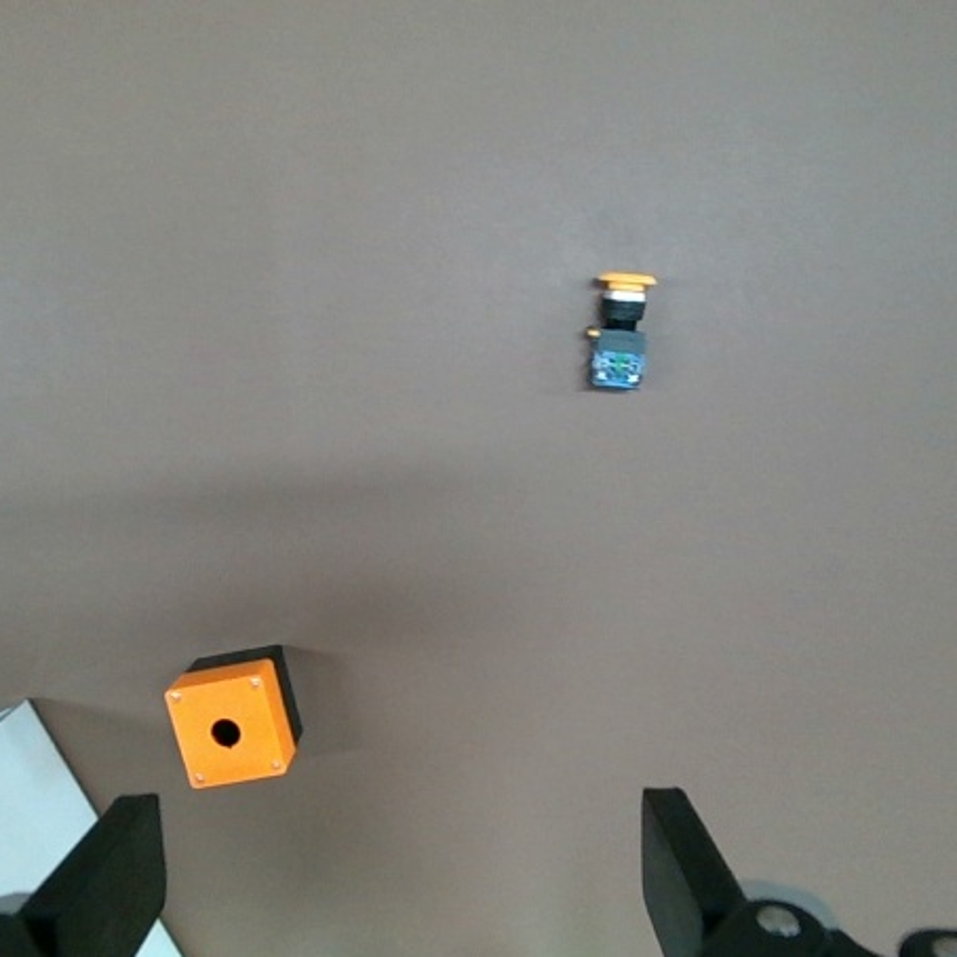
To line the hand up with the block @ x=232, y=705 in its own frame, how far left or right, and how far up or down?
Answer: left by 143 millimeters; down by 126 millimeters
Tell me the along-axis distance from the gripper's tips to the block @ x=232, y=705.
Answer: 402 millimeters
